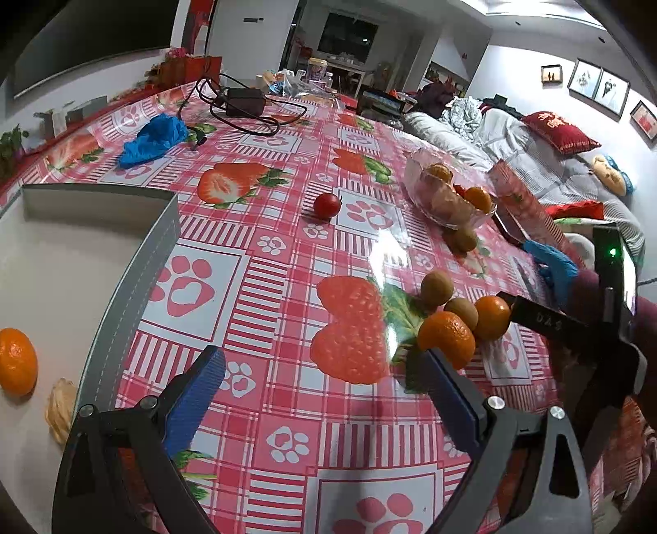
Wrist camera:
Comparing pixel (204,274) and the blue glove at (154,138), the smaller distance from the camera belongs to pixel (204,274).
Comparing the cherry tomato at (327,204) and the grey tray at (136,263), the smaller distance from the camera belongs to the grey tray.
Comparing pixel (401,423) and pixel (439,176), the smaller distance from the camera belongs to pixel (401,423).
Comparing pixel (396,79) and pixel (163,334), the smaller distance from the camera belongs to pixel (163,334).
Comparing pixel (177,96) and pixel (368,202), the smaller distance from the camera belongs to pixel (368,202).
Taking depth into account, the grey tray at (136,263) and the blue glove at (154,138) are 0.23 meters apart.
